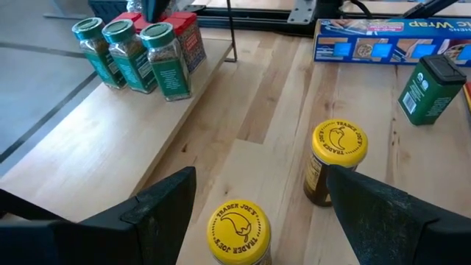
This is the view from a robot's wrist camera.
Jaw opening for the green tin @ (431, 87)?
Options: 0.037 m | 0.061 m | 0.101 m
0.061 m
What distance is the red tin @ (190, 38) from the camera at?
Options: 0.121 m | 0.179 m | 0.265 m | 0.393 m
0.393 m
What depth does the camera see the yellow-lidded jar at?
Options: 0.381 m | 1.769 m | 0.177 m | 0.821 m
0.177 m
